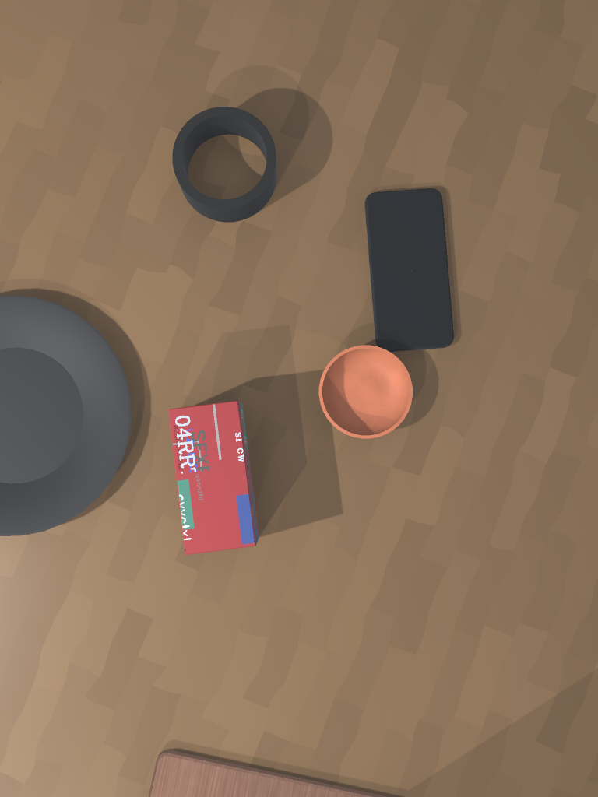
Operator: What's the camera's distance to the bowl seen at 365,391?
A) 82.8 centimeters
B) 128.0 centimeters
C) 197.9 centimeters
D) 305.8 centimeters
Robot: A)
Operator: In three-dimensional space, how far apart are the box seen at 213,477 and point 124,432?
A) 22.6 centimeters
B) 5.3 centimeters
C) 2.6 centimeters
D) 11.0 centimeters
Robot: D)
Operator: How much distance separates the camera from the phone seen at 409,270?
A) 83.0 centimeters
B) 163.7 centimeters
C) 322.6 centimeters
D) 636.0 centimeters
Robot: A)
Operator: From where this photo was taken, how far away is point 91,433?
A) 118.3 centimeters
B) 82.1 centimeters
Robot: B)
Operator: Please report the distance between the lens and the box seen at 213,477.
A) 118.1 centimeters
B) 75.6 centimeters
Robot: B)
